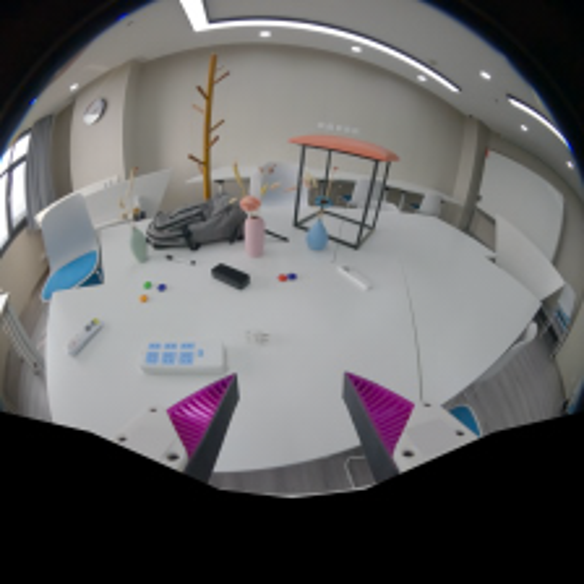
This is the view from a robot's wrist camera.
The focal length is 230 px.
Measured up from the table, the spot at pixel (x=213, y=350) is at 3.0 cm.
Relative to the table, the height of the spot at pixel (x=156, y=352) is 3.1 cm.
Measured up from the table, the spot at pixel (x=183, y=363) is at 3.0 cm.
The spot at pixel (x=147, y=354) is 3.2 cm above the table.
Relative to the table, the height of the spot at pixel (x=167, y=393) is 0.0 cm.
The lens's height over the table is 46.2 cm.
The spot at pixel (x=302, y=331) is 0.0 cm above the table.
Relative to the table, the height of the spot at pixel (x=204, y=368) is 2.4 cm.
